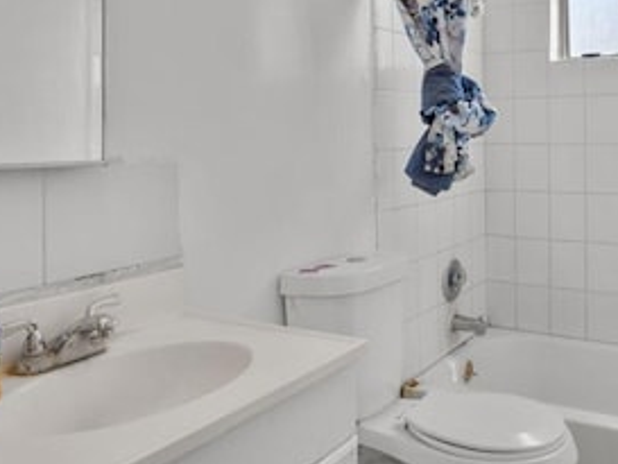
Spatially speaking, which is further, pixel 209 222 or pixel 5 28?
pixel 209 222

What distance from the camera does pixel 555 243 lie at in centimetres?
266

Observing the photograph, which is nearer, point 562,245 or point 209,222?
point 209,222

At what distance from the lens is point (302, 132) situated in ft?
6.03

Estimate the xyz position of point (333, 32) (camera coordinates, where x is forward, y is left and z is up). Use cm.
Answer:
(192, -8, 60)

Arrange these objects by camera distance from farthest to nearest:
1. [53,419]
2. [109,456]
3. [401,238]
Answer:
1. [401,238]
2. [53,419]
3. [109,456]

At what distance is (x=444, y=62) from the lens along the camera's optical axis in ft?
6.38

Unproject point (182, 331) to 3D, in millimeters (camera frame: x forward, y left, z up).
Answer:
(1419, 236, -188)

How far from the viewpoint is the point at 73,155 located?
1316 mm

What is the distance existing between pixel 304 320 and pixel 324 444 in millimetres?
601

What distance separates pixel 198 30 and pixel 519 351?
6.32ft

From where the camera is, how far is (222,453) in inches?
40.2

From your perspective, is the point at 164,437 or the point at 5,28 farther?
the point at 5,28

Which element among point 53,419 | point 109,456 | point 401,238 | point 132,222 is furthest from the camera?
point 401,238

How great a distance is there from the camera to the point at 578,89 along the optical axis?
251cm

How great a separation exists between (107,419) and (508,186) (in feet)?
6.51

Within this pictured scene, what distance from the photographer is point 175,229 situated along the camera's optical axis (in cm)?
153

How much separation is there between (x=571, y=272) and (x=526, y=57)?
37.2 inches

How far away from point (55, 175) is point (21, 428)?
1.43 ft

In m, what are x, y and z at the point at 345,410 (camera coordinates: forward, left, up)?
(1.27, -0.08, -0.32)

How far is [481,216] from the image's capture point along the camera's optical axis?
2812 mm

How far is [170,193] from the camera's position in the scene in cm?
150

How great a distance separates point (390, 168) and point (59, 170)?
114 cm
